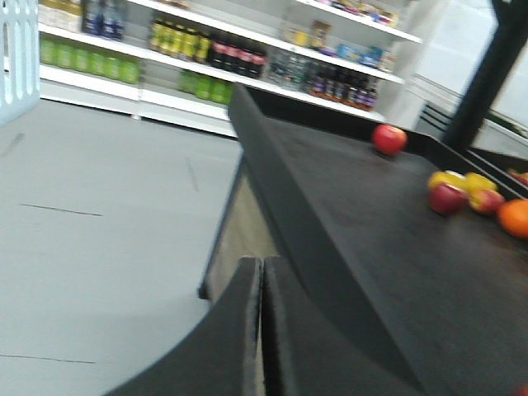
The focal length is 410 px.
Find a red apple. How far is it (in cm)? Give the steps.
Pixel: (448, 198)
Edge pixels: (442, 213), (452, 186)
Size in the image = √((452 − 442)² + (213 − 186)²) = 29 px
Actual size ≈ 6.9 cm
Depth = focal length × actual size ÷ size in the image = 410 × 6.9 ÷ 29 = 97.6 cm
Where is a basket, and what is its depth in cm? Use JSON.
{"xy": [19, 24], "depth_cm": 37.5}
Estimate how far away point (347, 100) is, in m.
3.174
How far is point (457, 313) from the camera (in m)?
0.627
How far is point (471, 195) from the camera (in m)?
1.089
